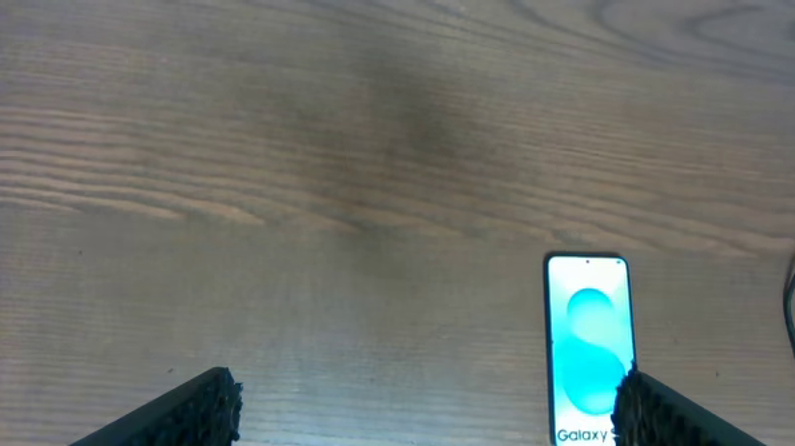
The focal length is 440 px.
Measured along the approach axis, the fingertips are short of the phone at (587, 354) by 20.7 centimetres.
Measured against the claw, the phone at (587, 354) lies right.
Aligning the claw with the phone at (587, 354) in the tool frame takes 12.8 centimetres right and 16.7 centimetres down.
